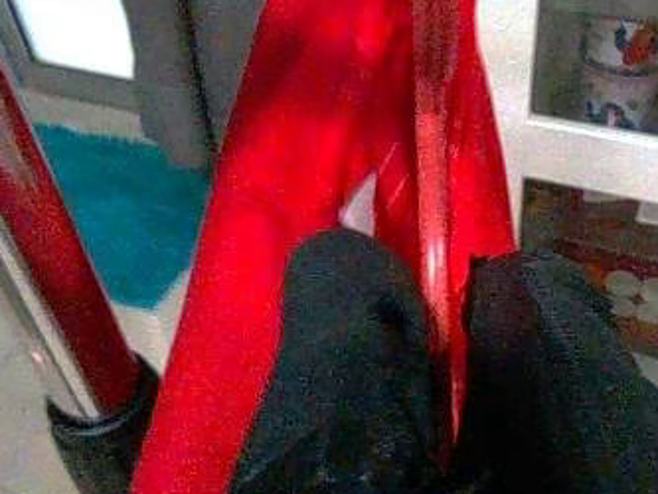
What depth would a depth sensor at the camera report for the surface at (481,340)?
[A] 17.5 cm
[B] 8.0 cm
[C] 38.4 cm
B

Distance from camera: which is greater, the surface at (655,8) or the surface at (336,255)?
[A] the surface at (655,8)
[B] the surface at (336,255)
A

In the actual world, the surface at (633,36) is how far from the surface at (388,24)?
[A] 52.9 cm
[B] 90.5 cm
A

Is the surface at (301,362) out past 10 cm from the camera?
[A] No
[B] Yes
A

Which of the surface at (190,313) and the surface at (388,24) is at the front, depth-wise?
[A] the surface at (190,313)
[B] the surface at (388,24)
A

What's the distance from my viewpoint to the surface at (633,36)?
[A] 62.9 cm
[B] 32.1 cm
A

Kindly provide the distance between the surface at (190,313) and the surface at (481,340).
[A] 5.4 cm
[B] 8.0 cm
B

